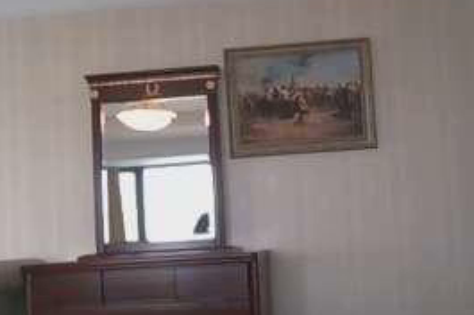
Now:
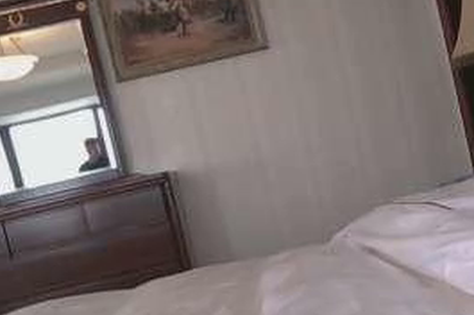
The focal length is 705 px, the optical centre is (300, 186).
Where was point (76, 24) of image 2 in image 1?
[203, 99]
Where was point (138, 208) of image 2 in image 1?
[224, 282]
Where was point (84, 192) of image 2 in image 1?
[179, 257]
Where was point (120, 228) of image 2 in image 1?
[204, 296]
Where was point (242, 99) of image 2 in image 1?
[343, 192]
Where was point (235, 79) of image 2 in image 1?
[339, 172]
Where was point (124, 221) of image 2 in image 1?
[208, 290]
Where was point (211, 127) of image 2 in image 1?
[309, 214]
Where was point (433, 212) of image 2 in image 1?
out of view
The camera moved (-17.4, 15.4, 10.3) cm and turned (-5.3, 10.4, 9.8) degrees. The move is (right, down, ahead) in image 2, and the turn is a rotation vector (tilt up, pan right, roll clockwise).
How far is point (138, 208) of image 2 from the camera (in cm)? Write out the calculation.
Match in image 1: (224, 282)
Lens distortion: small
Without the rotation = (224, 282) rotated by (5.3, -10.4, -9.8) degrees = (105, 241)
Shift in x = 105 - 138 = -33 px
Pixels from centre = 105 - 300 = -195 px
Depth = (focal length × move right - pixels from centre × move ahead) / shift = (705 × (-17.4) - (-195) × 10.3) / (-33) = (-12267 - (-2008.5)) / (-33) = -10258.5 / (-33) = 310.9 cm
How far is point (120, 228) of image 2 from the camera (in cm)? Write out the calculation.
Match in image 1: (204, 296)
Lens distortion: small
Without the rotation = (204, 296) rotated by (5.3, -10.4, -9.8) degrees = (87, 259)
Shift in x = 87 - 120 = -33 px
Pixels from centre = 87 - 300 = -213 px
Depth = (focal length × move right - pixels from centre × move ahead) / shift = (705 × (-17.4) - (-213) × 10.3) / (-33) = (-12267 - (-2193.9)) / (-33) = -10073.1 / (-33) = 305.2 cm
